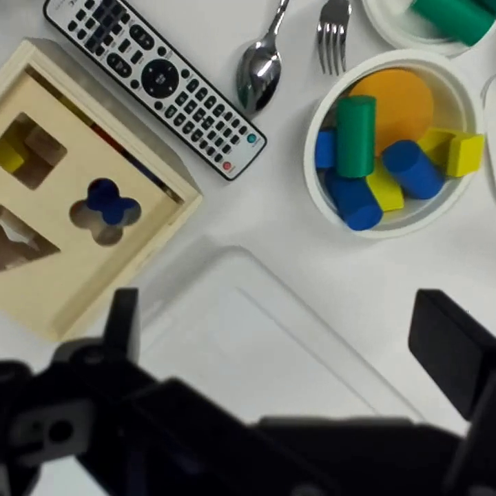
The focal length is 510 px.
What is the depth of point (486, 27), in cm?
42.5
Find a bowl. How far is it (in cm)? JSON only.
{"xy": [311, 148], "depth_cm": 43.5}
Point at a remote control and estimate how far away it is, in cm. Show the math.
Pixel: (156, 89)
Edge pixels: (135, 96), (176, 50)
Size in pixels = sqrt((176 - 135)**2 + (96 - 50)**2) = 62 px
Actual size ~ 4.8 cm
Depth = focal length * actual size / size in pixels = 510 * 4.8 / 62 = 39.5 cm
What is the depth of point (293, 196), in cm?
48.2
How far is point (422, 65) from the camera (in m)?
0.418
